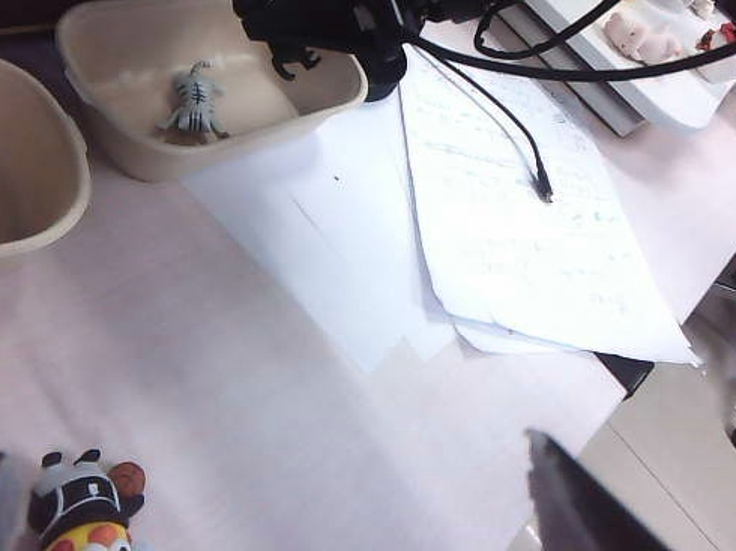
In the gripper's forward direction, the gap from the tips to the black cap at pixel x=84, y=503 measures 9 centimetres.
Compared with the jaws, the black cap at pixel x=84, y=503 is off to the left.
Going by the hand-eye camera, the hand must shift toward the black cap at pixel x=84, y=503 down.
